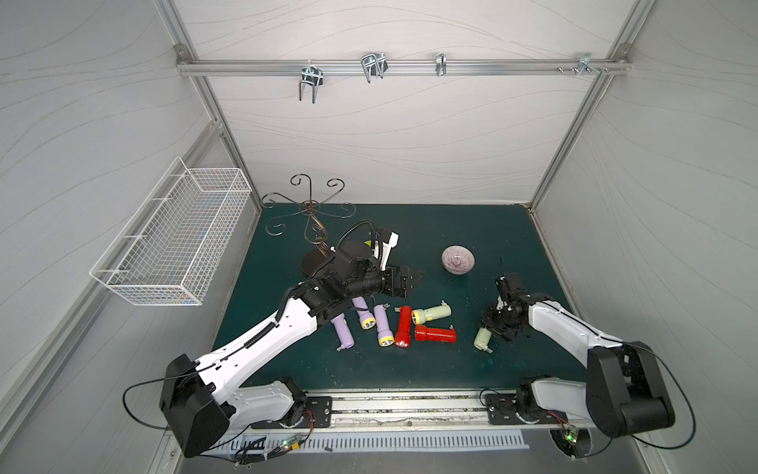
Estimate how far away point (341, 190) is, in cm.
82.1
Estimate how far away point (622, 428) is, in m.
0.411
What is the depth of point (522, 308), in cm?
65.0
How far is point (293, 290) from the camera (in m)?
0.533
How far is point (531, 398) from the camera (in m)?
0.657
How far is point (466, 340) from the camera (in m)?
0.871
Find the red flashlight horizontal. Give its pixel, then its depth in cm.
(432, 335), 85.0 cm
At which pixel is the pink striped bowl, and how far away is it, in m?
(459, 260), 1.046 m
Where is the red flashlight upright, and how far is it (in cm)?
(403, 337), 85.7 cm
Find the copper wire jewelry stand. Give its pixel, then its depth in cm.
(315, 264), 101.9 cm
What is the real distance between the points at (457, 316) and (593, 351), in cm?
47.7
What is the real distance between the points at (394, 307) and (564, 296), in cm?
58.1
